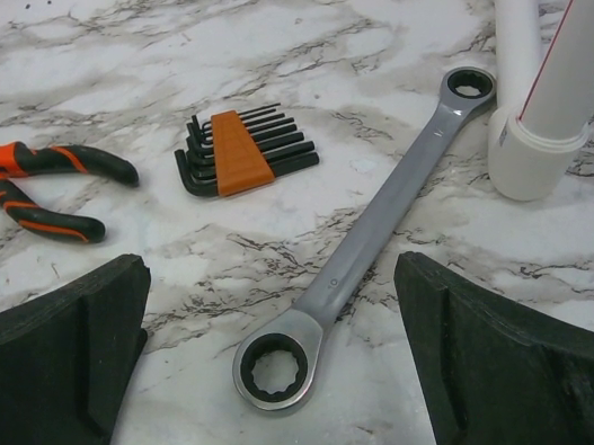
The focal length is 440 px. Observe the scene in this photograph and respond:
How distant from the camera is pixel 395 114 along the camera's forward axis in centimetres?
27.2

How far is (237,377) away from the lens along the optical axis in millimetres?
188

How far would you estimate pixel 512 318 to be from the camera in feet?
0.292

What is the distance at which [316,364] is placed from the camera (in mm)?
191

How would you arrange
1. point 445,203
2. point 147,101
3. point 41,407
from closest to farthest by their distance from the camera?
point 41,407
point 445,203
point 147,101

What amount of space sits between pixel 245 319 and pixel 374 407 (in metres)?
0.070

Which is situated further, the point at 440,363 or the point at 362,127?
the point at 362,127

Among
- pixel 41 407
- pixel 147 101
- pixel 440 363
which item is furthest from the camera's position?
pixel 147 101

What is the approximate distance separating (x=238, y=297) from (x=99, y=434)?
0.358 ft

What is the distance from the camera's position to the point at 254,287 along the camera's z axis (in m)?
0.220

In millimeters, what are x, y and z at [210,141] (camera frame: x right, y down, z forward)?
(-50, -47, 254)

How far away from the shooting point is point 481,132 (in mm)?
258

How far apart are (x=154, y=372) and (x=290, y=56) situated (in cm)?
22.3

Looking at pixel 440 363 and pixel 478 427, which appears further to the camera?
pixel 440 363

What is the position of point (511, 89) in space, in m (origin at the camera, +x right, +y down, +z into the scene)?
(0.119, -0.074, 0.245)

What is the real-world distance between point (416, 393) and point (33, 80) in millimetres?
334

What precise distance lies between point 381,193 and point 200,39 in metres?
0.197

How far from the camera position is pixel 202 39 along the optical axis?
329 millimetres

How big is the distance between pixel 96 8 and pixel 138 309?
333mm

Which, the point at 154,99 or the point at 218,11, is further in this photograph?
the point at 218,11

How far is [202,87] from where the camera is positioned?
30.1 cm

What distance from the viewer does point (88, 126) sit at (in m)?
0.291

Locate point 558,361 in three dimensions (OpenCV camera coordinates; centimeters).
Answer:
(3.7, 1.9, 6.3)
